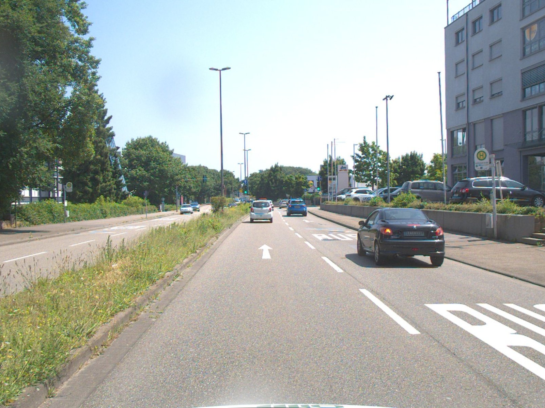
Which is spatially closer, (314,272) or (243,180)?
(314,272)

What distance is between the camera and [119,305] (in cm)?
709

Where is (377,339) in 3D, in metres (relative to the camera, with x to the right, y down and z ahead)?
(1.16, 1.42, 6.07)

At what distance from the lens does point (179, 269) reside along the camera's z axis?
11401mm

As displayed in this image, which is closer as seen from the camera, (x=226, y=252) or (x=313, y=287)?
(x=313, y=287)

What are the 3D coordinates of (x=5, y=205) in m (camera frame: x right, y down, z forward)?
(-16.12, 0.09, 33.17)

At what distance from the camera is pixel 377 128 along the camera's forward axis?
135 feet

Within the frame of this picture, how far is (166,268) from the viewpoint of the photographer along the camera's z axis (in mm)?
11023

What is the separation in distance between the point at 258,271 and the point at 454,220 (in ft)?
48.1

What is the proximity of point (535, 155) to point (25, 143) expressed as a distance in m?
35.1

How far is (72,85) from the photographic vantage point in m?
33.4

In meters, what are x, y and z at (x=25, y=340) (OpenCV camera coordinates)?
(-2.14, 1.13, 4.75)

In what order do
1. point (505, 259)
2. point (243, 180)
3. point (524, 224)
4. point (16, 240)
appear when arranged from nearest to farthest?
point (505, 259) < point (524, 224) < point (16, 240) < point (243, 180)

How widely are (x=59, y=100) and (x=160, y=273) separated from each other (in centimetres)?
2194

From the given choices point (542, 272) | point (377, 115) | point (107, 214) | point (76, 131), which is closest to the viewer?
point (542, 272)

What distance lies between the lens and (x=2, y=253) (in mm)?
18657

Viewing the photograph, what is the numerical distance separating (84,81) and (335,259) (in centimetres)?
2378

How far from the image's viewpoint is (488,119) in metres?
46.2

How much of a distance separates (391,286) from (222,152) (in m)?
29.0

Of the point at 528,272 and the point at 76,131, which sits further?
the point at 76,131

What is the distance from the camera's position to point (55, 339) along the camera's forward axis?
15.5 ft

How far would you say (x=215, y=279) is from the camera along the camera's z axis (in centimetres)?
1078

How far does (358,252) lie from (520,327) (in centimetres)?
1005
